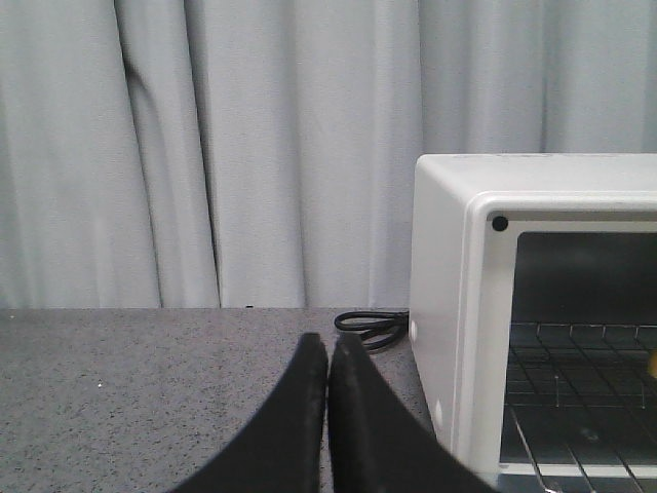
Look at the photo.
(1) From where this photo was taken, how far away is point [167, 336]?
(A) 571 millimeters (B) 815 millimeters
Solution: A
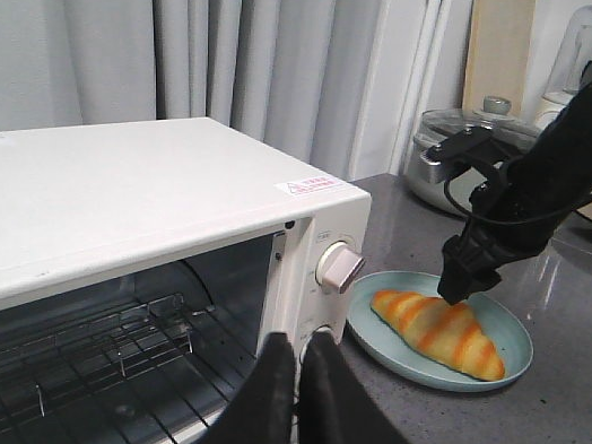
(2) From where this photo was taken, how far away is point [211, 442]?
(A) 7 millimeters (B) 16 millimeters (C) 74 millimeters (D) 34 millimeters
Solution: C
